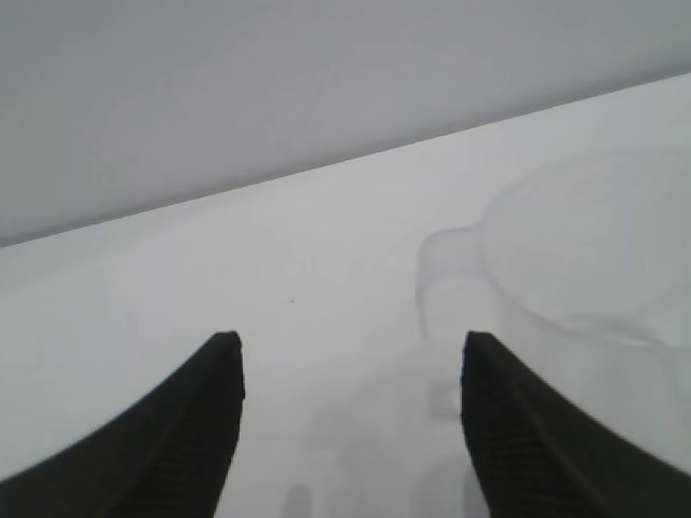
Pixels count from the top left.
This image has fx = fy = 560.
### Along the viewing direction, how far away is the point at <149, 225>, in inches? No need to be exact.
Approx. 14 in

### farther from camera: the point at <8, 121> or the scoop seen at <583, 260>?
The point at <8, 121>

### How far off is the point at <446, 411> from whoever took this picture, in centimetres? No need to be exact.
Approx. 21 cm

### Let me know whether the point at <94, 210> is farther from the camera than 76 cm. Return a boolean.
False

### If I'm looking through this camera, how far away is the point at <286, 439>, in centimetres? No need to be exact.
Approx. 22 cm

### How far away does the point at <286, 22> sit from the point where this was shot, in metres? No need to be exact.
Approx. 0.32 m

